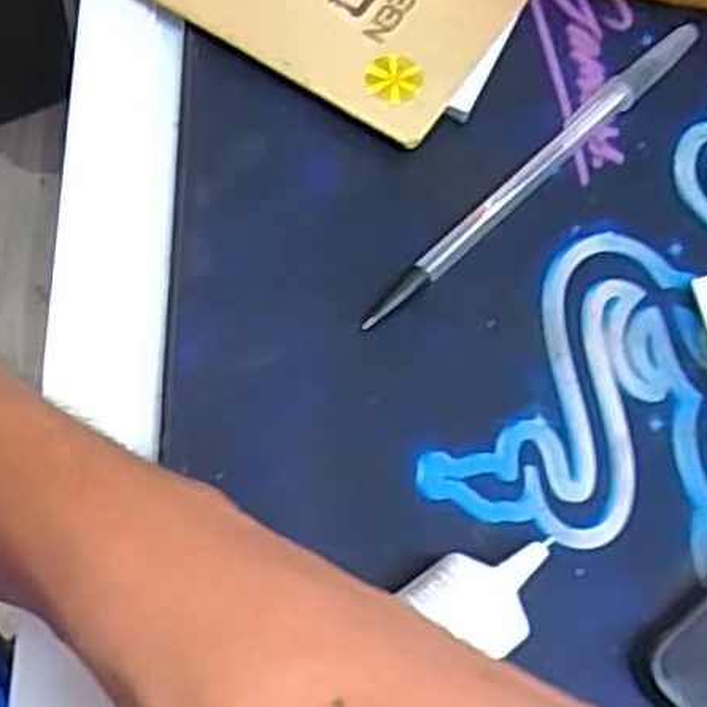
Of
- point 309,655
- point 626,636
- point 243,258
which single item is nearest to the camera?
point 309,655

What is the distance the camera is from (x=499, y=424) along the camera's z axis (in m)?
0.319

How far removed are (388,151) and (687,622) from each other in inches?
6.91

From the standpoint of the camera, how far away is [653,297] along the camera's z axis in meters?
0.344

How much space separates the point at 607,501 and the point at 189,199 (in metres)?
0.166

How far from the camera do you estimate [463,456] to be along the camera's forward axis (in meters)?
0.314

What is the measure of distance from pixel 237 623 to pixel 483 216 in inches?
7.87

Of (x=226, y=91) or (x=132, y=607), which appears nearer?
(x=132, y=607)

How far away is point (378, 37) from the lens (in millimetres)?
360

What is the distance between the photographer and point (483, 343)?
33.0cm

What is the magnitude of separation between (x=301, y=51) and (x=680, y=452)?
18.2cm

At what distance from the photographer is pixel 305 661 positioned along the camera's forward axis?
0.567 ft

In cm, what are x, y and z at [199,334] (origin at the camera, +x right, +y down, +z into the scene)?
(-5.1, -0.6, 31.8)

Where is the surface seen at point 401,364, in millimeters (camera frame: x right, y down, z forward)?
(14, 4, 324)

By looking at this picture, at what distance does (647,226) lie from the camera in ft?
1.167

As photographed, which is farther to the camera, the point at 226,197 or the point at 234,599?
the point at 226,197

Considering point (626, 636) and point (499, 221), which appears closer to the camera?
point (626, 636)

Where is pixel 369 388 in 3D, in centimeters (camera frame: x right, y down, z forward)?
(0.4, 1.2, 32.0)

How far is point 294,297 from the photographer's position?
32.5 centimetres

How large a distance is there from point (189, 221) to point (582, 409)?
142mm

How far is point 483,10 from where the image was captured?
1.210ft

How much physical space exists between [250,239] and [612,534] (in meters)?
0.147

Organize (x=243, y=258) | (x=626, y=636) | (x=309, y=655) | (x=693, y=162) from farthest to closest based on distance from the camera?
(x=693, y=162), (x=243, y=258), (x=626, y=636), (x=309, y=655)
